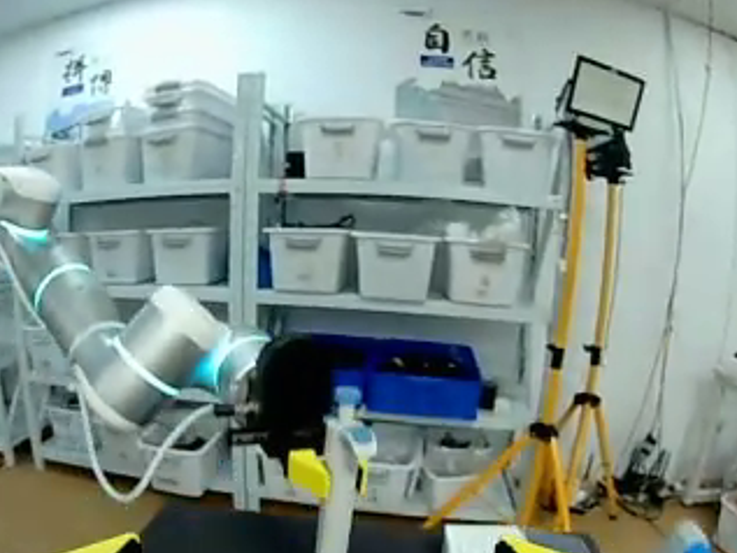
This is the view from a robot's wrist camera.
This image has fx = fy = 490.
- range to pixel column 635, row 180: 2.18 m
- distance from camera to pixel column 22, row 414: 2.13 m
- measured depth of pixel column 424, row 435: 2.05 m
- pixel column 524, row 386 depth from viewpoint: 2.06 m
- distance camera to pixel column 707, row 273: 2.18 m
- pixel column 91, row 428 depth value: 1.97 m
